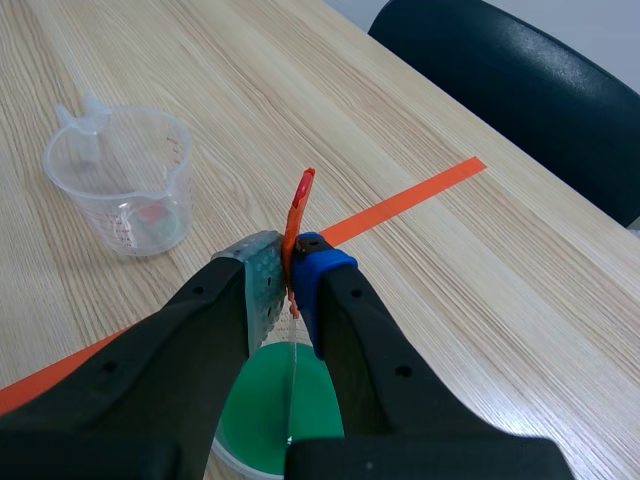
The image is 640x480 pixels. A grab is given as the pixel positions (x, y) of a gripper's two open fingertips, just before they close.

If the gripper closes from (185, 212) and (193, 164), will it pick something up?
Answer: No

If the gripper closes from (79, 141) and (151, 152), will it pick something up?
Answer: No

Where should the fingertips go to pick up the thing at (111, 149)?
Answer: [[29, 196], [108, 190]]

